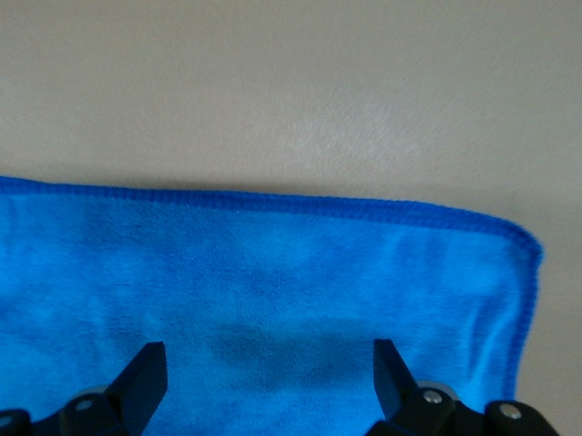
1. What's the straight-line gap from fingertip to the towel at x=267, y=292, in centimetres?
2.6 cm.
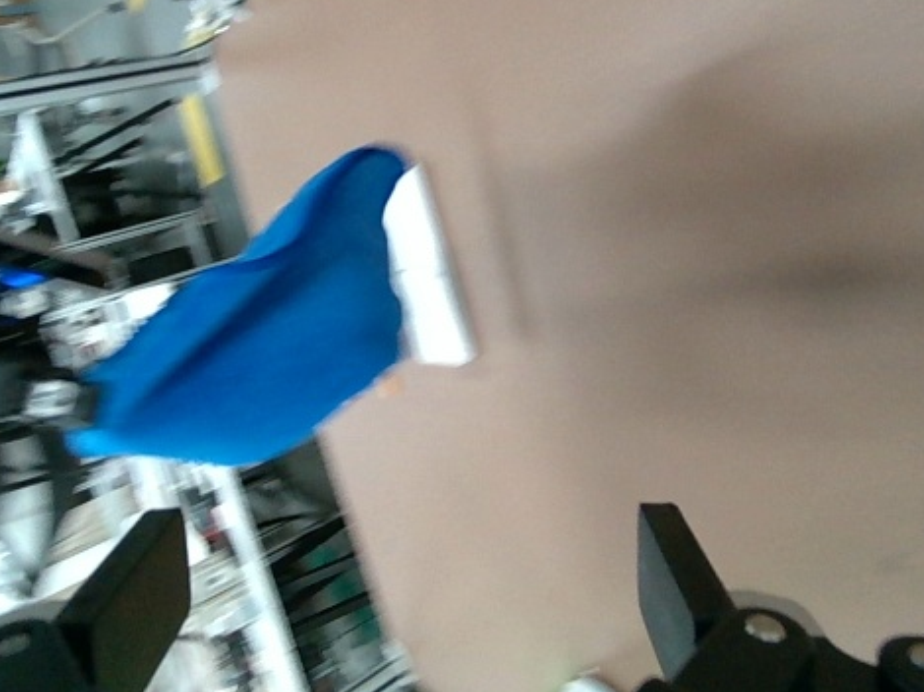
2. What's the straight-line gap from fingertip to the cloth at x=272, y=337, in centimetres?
28.3 cm.
